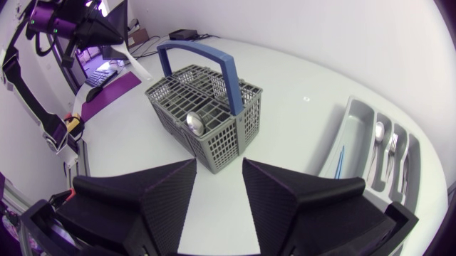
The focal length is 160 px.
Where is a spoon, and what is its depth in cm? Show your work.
Location: (194, 123)
Opposite edges: (186, 115), (204, 133)
Span in pixels = sqrt((204 - 186)**2 + (133 - 115)**2) = 25 px
True span ~ 3.6 cm
Distance = focal length * true span / span in pixels = 160 * 3.6 / 25 = 23.0 cm
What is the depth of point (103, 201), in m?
0.042
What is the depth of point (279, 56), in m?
0.640
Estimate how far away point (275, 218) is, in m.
0.068
